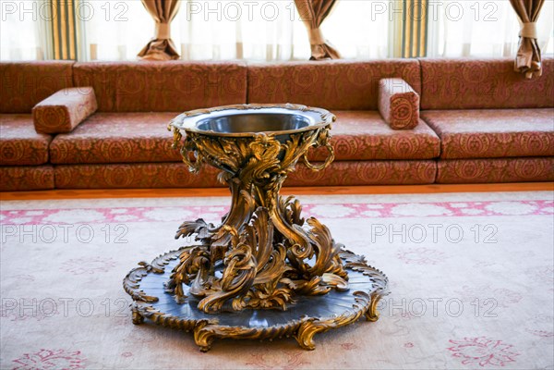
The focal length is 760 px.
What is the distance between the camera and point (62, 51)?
6508 millimetres

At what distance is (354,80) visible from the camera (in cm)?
586

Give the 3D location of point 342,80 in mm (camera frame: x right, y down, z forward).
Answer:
(500, -798, 5848)

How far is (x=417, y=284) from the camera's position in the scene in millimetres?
3594

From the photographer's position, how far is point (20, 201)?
16.4 ft

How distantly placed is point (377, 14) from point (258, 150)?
3874mm

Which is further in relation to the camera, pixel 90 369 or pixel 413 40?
pixel 413 40

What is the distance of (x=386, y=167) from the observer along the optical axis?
17.1 ft

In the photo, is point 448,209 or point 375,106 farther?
point 375,106

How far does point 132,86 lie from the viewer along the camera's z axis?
19.0 feet

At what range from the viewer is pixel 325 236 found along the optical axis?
324cm

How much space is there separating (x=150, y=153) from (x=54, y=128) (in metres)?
0.69

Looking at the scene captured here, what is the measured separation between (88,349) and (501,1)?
16.2 ft

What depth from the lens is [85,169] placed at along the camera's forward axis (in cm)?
516

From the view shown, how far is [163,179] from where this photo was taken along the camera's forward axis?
5.18m

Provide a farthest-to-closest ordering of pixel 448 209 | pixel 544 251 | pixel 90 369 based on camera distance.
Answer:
pixel 448 209 > pixel 544 251 > pixel 90 369

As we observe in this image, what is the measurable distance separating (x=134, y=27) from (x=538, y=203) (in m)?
3.63

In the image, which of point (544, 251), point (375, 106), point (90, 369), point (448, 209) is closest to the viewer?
point (90, 369)

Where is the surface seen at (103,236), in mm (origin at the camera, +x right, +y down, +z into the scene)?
(-986, 292, 4336)

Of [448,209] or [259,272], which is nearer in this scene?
[259,272]

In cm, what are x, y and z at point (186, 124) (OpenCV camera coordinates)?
(-38, -26, 325)

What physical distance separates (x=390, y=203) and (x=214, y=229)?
1.86 m

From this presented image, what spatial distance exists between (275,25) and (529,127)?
2.34 metres
